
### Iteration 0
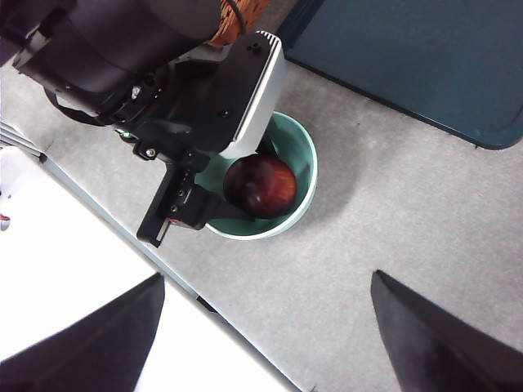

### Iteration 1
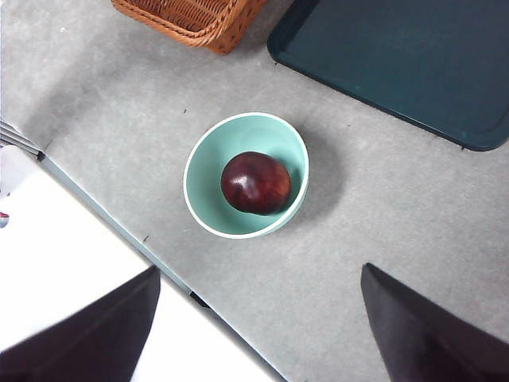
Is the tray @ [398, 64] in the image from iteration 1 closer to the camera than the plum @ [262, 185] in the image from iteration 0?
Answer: no
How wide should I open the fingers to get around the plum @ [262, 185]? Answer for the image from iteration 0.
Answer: 0.066 metres
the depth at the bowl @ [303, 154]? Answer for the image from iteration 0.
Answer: 0.334 metres
